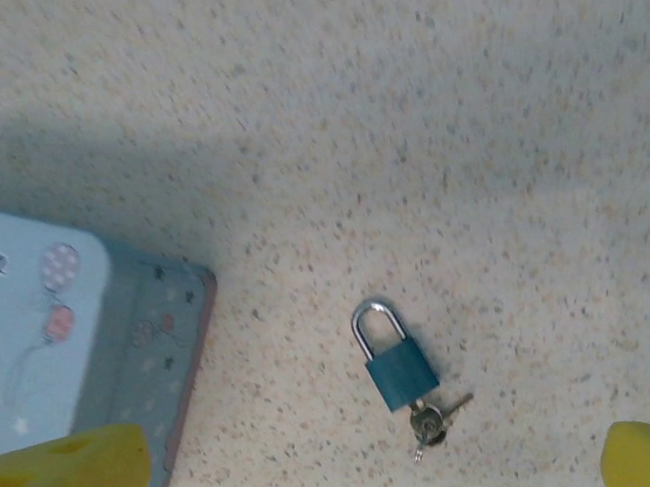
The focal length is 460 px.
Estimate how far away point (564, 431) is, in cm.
18.9
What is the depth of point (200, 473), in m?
0.22
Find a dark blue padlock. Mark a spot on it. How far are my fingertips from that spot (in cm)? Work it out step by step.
Where the fingertips would meet: pixel (373, 446), depth: about 9.3 cm
Dark blue padlock: pixel (402, 374), depth: about 19.5 cm
Forward = object depth - fingertip depth = 19.5 - 9.3 = 10.2 cm
Right of the fingertips: about 1.4 cm
Down from the fingertips: about 0.7 cm
Distance = sqrt(forward^2 + right^2 + down^2) = sqrt(10.2^2 + 1.4^2 + 0.7^2) = 10.3 cm
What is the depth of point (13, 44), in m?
0.27
